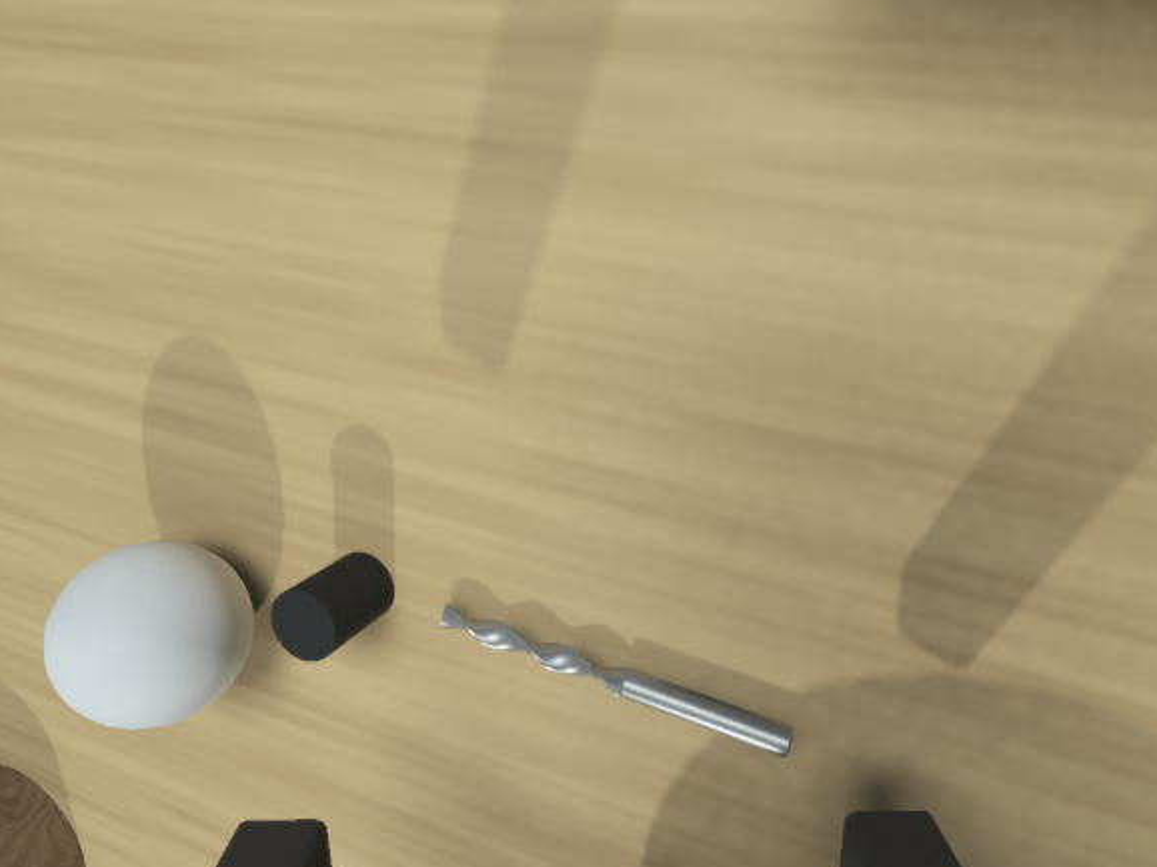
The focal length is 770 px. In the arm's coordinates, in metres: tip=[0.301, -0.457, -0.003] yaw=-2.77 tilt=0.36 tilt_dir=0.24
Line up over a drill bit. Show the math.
Drill bit: at (635, 685)
Spot straight below the gripper: (649, 711)
Error right in the image ≈ -0.001 m
Error up in the image ≈ 0.008 m
Image right, in the arm's axes = (cos(yaw), sin(yaw)) = (cos(-2.77), sin(-2.77)) = (-0.932, -0.363)
Image up, in the arm's axes = (-sin(yaw), cos(yaw)) = (0.363, -0.932)
Move = error right × image right + error up × image up = -0.001 × (-0.932, -0.363) + 0.008 × (0.363, -0.932) = (0.004, -0.007) m
Target = tip + move = (0.301, -0.457) + (0.004, -0.007) = (0.305, -0.464) m
Distance to move = √(0.004² + (-0.007)²) = 0.008 m
Lined up before moving (within 0.02 m)? 0.008 < 0.02, so yes
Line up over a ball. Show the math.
Ball: at (149, 635)
Spot straight below the gripper: (649, 711)
Error right in the image ≈ -0.094 m
Error up in the image ≈ 0.016 m
Image right, in the arm's axes = (cos(yaw), sin(yaw)) = (cos(-2.77), sin(-2.77)) = (-0.932, -0.363)
Image up, in the arm's axes = (-sin(yaw), cos(yaw)) = (0.363, -0.932)
Move = error right × image right + error up × image up = -0.094 × (-0.932, -0.363) + 0.016 × (0.363, -0.932) = (0.093, 0.019) m
Target = tip + move = (0.301, -0.457) + (0.093, 0.019) = (0.394, -0.438) m
Distance to move = √(0.093² + 0.019²) = 0.095 m
Lined up before moving (within 0.02 m)? 0.095 ≥ 0.02, so no
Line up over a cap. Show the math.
Cap: at (331, 605)
Spot straight below the gripper: (649, 711)
Error right in the image ≈ -0.060 m
Error up in the image ≈ 0.022 m
Image right, in the arm's axes = (cos(yaw), sin(yaw)) = (cos(-2.77), sin(-2.77)) = (-0.932, -0.363)
Image up, in the arm's axes = (-sin(yaw), cos(yaw)) = (0.363, -0.932)
Move = error right × image right + error up × image up = -0.060 × (-0.932, -0.363) + 0.022 × (0.363, -0.932) = (0.064, 0.001) m
Target = tip + move = (0.301, -0.457) + (0.064, 0.001) = (0.365, -0.456) m
Distance to move = √(0.064² + 0.001²) = 0.064 m
Lined up before moving (within 0.02 m)? 0.064 ≥ 0.02, so no
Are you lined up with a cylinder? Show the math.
Cylinder: at (11, 847)
Spot straight below the gripper: (649, 711)
Error right in the image ≈ -0.183 m
Error up in the image ≈ -0.075 m
Image right, in the arm's axes = (cos(yaw), sin(yaw)) = (cos(-2.77), sin(-2.77)) = (-0.932, -0.363)
Image up, in the arm's axes = (-sin(yaw), cos(yaw)) = (0.363, -0.932)
Move = error right × image right + error up × image up = -0.183 × (-0.932, -0.363) + (-0.075) × (0.363, -0.932) = (0.143, 0.136) m
Target = tip + move = (0.301, -0.457) + (0.143, 0.136) = (0.444, -0.321) m
Distance to move = √(0.143² + 0.136²) = 0.197 m
Lined up (within 0.02 m)? 0.197 ≥ 0.02, so no
